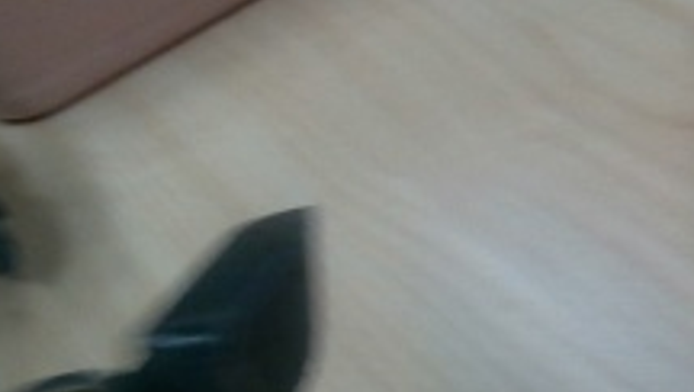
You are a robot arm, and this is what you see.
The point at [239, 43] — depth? Approximately 13 inches.
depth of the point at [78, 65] About 13 inches from the camera.
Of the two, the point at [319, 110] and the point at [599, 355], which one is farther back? That's the point at [319, 110].
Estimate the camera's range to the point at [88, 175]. I'd say 12 inches.
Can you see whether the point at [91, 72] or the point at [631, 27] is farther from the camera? The more distant is the point at [91, 72].
